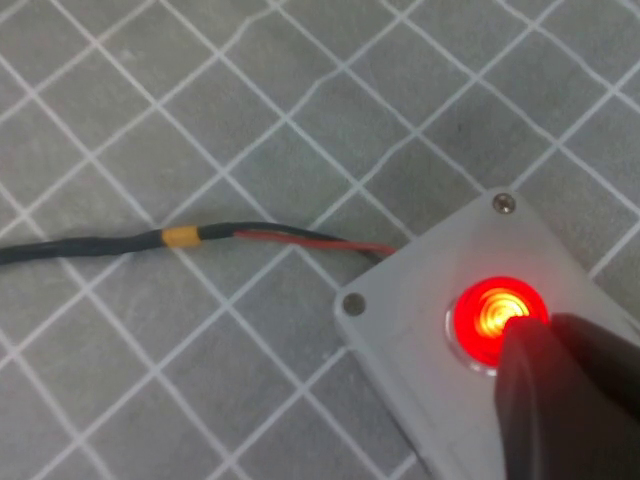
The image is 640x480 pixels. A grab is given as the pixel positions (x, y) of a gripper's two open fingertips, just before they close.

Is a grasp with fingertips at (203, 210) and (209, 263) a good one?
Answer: Yes

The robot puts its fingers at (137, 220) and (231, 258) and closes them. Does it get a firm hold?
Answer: No

